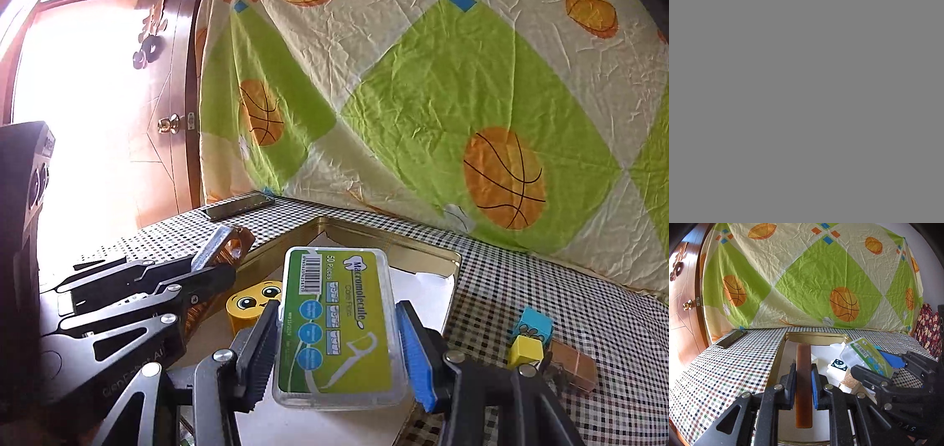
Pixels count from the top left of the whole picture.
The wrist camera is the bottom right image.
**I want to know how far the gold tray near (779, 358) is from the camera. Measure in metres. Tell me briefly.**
Depth: 0.235 m.

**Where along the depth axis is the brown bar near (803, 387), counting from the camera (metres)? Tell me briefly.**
Depth: 0.096 m.

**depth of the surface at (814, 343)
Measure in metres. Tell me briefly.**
Depth: 0.336 m.

